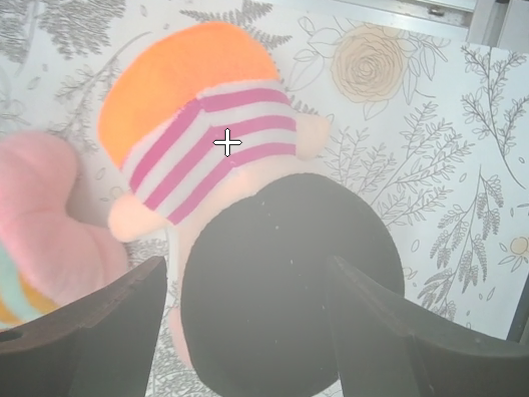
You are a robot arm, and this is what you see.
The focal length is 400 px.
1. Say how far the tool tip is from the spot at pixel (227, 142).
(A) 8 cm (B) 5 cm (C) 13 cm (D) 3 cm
B
